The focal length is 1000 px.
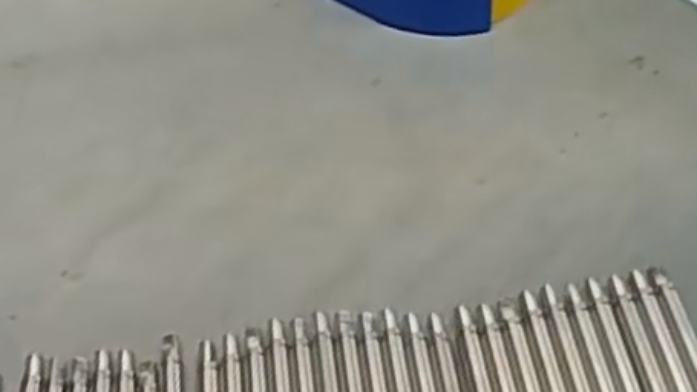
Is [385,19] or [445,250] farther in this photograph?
[385,19]

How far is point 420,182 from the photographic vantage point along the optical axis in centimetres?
39.8

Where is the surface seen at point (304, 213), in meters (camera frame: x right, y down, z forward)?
(-0.017, 0.007, 0.395)

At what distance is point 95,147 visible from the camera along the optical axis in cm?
42.8

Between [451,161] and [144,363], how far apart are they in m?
0.141

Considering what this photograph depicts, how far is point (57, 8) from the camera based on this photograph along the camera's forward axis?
49.1cm

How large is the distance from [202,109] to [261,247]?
81 mm

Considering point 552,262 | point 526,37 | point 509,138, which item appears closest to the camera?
point 552,262

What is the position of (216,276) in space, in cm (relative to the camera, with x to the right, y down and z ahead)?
(-4.8, 2.9, 37.7)

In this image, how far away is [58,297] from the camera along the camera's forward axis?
381 millimetres

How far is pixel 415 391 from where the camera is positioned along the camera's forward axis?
0.337 meters

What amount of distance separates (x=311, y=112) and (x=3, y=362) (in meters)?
0.156

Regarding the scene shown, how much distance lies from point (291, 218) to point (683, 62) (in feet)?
0.601

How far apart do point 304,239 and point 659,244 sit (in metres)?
0.133

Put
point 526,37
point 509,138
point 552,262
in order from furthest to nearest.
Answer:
point 526,37 > point 509,138 > point 552,262

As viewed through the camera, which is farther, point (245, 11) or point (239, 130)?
point (245, 11)

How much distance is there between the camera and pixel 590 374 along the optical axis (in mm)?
333

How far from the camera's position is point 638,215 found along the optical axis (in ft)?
1.233

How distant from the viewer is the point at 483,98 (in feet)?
1.384

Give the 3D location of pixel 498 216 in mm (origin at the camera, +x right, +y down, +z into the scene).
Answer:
(58, 8, 383)

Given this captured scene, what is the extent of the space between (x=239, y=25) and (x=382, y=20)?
67mm

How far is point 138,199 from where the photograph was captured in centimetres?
40.7

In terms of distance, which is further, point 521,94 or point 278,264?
point 521,94
